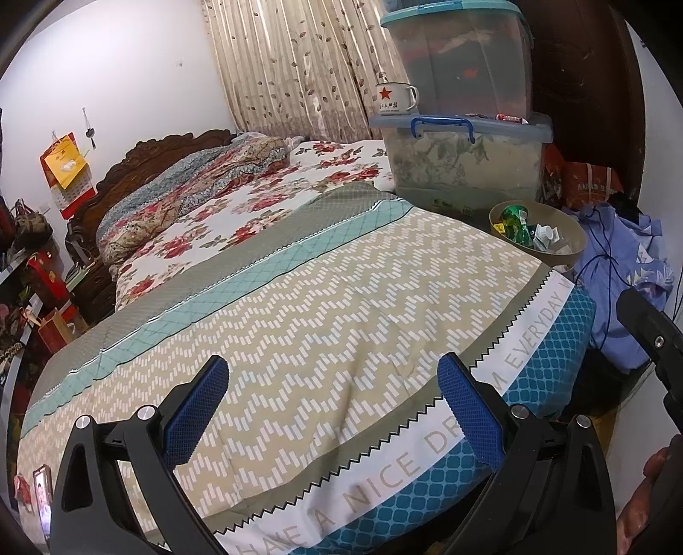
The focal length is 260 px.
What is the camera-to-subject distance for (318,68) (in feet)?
3.81

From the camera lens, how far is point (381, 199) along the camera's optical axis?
575 mm

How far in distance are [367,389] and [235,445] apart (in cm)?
13.5

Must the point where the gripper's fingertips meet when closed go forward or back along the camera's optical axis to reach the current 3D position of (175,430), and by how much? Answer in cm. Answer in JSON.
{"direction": "back", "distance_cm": 7.0}

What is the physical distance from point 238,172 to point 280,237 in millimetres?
1120

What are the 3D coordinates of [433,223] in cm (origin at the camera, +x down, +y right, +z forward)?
(-11.5, 17.5, 43.6)

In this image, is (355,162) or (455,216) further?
(355,162)

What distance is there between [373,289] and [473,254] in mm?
162

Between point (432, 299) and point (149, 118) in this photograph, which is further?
point (149, 118)

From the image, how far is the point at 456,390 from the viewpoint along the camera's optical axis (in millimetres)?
88

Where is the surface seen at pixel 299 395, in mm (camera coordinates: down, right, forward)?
(103, -35, 233)

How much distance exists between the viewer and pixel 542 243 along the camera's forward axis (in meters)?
0.37

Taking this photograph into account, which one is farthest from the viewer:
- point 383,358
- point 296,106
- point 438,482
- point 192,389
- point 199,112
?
point 199,112

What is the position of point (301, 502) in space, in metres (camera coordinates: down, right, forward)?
(0.165, -0.026, 0.149)

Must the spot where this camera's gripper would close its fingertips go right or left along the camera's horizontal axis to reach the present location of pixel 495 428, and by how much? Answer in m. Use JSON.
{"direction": "right", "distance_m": 0.047}

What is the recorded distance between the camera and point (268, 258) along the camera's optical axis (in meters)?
0.47

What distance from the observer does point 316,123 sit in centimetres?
150.2

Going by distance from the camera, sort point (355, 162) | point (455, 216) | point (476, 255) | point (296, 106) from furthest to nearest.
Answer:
point (296, 106)
point (355, 162)
point (455, 216)
point (476, 255)

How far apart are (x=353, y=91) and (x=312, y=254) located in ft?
4.15

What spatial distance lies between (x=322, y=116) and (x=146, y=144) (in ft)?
4.94

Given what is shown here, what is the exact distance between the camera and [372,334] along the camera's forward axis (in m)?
0.27

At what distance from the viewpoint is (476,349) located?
0.750 ft

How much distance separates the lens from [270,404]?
23.0 cm

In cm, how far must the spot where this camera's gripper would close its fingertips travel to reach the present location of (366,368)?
12.5

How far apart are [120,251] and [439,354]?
1.45m

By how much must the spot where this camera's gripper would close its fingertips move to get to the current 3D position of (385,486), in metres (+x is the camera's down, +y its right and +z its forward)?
(0.116, 0.038, 0.023)

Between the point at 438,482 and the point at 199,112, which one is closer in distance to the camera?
the point at 438,482
